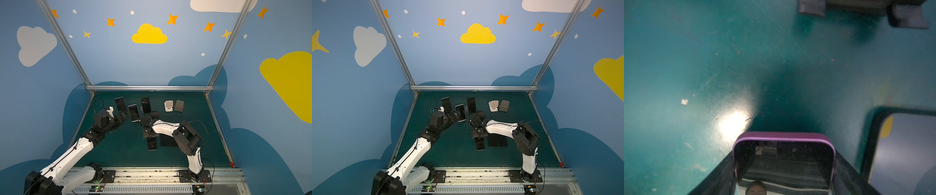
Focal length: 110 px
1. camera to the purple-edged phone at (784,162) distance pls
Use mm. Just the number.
82
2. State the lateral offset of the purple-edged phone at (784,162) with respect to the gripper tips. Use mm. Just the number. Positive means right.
4
